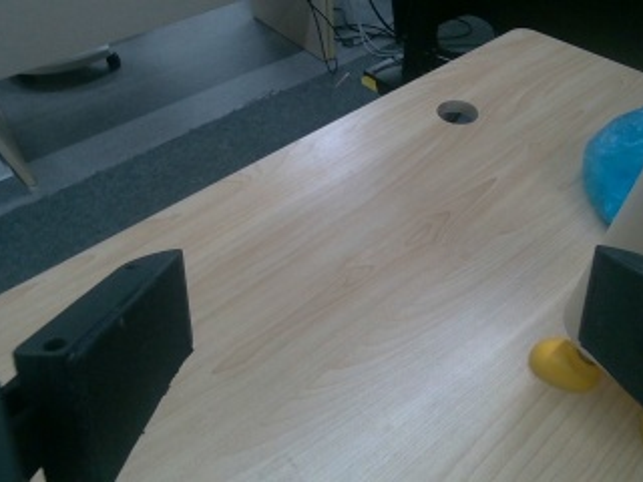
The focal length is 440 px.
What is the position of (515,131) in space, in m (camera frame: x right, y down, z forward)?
(0.221, -0.125, 0.487)

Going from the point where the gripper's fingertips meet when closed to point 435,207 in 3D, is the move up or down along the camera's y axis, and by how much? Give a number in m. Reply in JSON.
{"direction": "up", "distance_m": 0.039}

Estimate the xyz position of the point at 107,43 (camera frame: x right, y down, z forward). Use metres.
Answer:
(-0.608, -0.563, 1.258)

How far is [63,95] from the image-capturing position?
1660mm

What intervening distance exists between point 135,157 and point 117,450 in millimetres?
1485

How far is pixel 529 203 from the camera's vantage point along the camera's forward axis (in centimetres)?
41.7

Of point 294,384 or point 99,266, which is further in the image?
point 99,266

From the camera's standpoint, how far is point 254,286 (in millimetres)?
373

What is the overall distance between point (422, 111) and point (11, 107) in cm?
170.9

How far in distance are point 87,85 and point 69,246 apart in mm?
825

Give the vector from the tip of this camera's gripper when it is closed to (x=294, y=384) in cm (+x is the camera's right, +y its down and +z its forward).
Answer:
(-3.4, 9.7, 20.4)

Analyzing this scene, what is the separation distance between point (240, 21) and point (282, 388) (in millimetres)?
2024

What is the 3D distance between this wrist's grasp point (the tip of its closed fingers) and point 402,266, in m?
0.271

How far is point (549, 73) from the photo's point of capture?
56.2cm

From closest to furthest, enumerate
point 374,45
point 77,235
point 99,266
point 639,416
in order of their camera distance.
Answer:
point 639,416 < point 99,266 < point 77,235 < point 374,45

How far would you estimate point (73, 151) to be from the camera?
1449 millimetres

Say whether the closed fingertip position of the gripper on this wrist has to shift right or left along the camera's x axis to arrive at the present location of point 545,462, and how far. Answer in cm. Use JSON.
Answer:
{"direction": "right", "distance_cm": 13.1}

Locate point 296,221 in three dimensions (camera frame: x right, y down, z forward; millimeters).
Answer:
(-23, -18, 416)

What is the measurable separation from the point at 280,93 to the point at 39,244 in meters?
0.915

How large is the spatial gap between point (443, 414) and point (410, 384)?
0.029m

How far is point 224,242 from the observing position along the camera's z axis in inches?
15.96

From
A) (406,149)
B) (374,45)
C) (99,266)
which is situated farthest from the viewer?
(374,45)

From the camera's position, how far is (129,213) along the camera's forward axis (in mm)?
1255

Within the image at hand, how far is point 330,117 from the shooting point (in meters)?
1.498

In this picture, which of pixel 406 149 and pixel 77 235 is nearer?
pixel 406 149

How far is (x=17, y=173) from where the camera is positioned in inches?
51.00

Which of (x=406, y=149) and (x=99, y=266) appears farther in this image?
(x=406, y=149)
